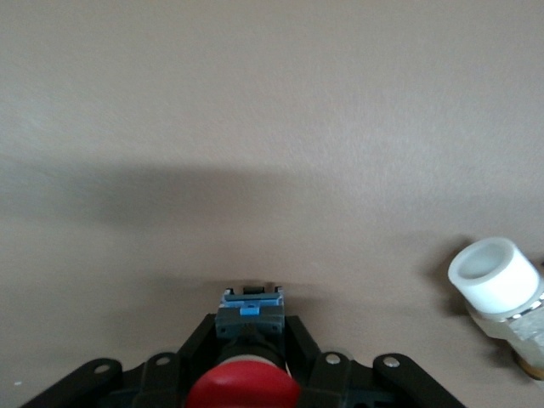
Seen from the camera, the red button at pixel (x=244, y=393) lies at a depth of 103 millimetres.
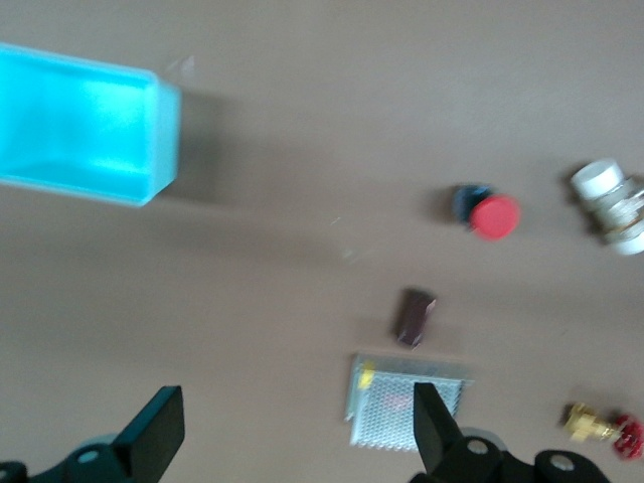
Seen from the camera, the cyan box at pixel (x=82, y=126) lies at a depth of 394 millimetres.
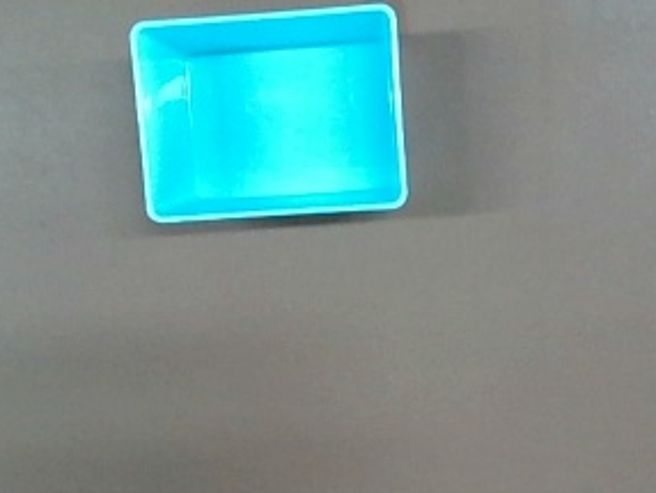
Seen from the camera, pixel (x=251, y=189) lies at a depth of 565 millimetres.
